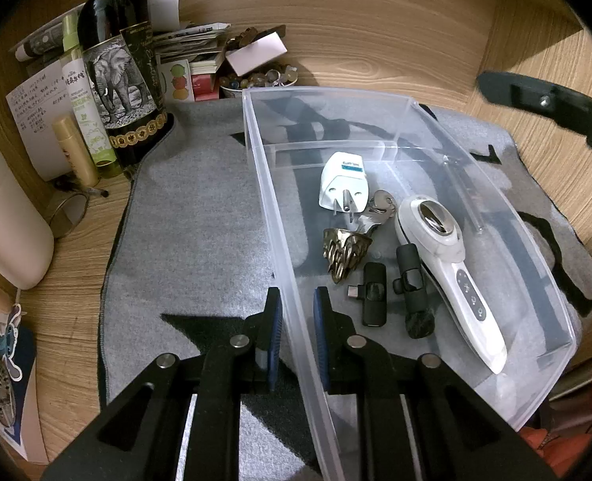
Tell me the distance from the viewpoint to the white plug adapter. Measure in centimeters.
16.5
